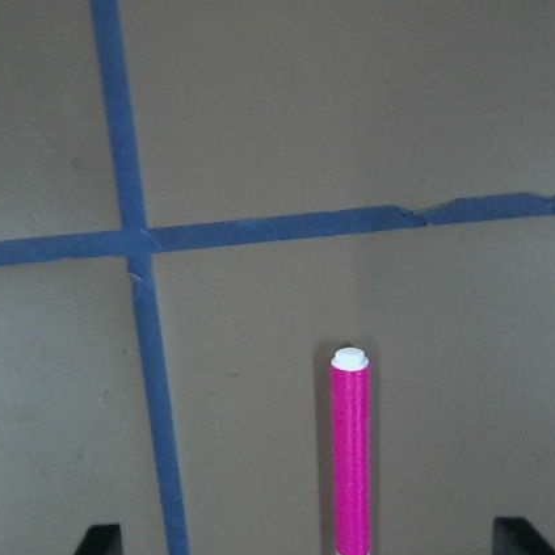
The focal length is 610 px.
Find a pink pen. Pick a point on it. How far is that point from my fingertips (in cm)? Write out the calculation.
Where the fingertips would meet: at (303, 534), depth ≈ 16.0 cm
Pink pen: at (350, 366), depth ≈ 24.8 cm
Forward = object depth − fingertip depth = 24.8 − 16.0 = 8.8 cm
Right of the fingertips ≈ 2.6 cm
Down from the fingertips ≈ -3.7 cm
Straight-line distance = √(forward² + right² + down²) = √(8.8² + 2.6² + (-3.7)²) = 9.9 cm
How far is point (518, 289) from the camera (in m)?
0.25
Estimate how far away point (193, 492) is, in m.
0.27
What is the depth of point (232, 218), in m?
0.24
